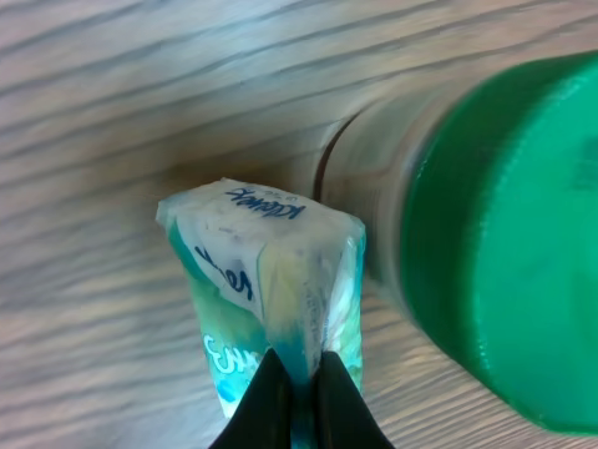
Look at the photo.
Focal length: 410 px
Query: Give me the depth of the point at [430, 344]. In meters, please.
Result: about 0.160 meters
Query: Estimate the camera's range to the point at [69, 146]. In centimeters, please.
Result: about 12.4 centimeters
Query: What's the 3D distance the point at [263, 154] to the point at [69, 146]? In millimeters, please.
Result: about 58 millimeters
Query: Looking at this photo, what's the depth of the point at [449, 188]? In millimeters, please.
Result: about 73 millimeters
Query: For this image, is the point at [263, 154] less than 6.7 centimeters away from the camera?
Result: nope
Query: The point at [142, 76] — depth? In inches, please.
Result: about 4.8 inches
